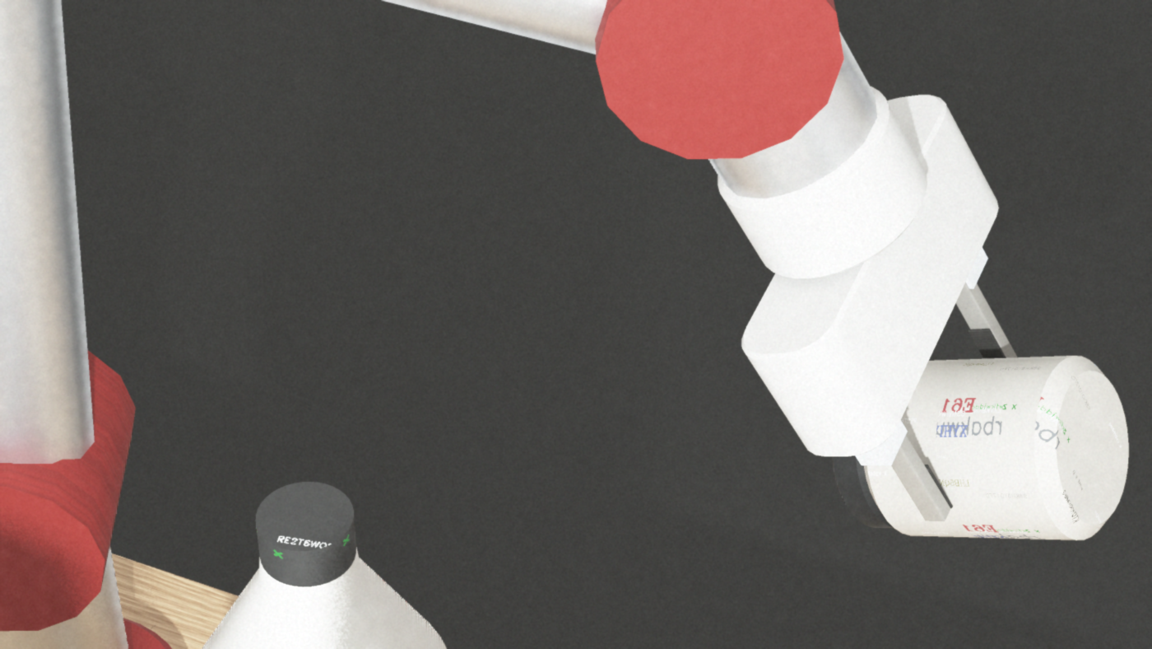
When you look at this picture and think about how far things are from the camera, which would you say is nearer, pixel column 171, row 567 or the jar located at column 1004, row 451?
Answer:
jar located at column 1004, row 451
Measure the straight-line distance from the jar located at column 1004, row 451 to pixel column 20, row 21. (Unit: meters) Number only.
Answer:
0.39
camera to pixel column 245, row 325 distance pls
(Unit: meters) Number only.
Answer:
2.15
Seen from the camera, which is farther off, pixel column 20, row 21 or pixel column 1110, row 389?
Answer:
pixel column 1110, row 389
Is it pixel column 626, row 450 or pixel column 152, row 587 that's farther from the camera?
Answer:
pixel column 626, row 450
Depth of pixel column 808, row 459 from the viewer? (Unit: meters) Number only.
Answer:
2.02
